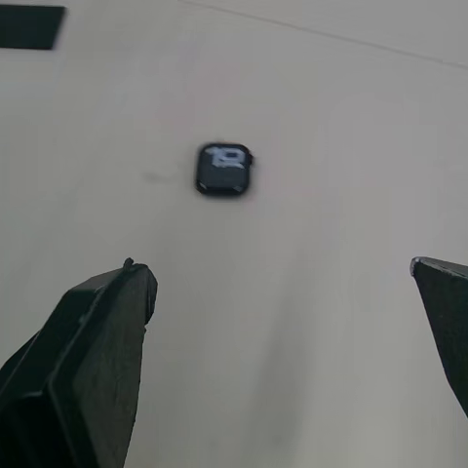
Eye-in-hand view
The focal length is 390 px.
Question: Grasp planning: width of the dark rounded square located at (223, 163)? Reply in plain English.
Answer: I'd put it at 0.033 meters.

